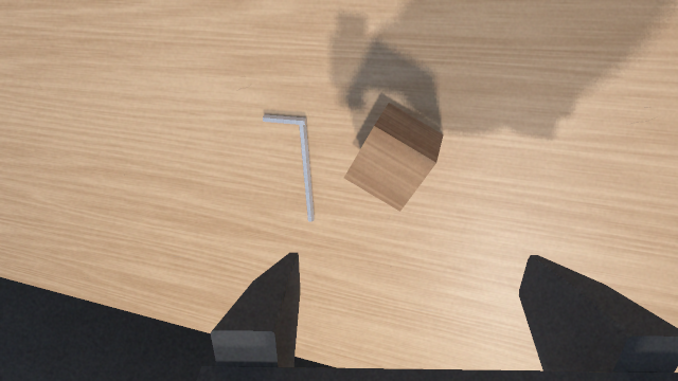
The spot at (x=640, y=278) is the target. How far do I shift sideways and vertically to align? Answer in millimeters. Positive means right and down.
(166, 81)
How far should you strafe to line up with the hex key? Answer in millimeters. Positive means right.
-50
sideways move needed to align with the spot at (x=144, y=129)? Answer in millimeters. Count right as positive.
-182
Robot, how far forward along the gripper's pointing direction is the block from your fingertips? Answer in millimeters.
97
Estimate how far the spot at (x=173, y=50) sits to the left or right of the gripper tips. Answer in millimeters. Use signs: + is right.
-141
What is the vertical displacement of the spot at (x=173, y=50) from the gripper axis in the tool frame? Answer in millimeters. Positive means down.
-44
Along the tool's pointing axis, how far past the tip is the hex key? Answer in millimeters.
151
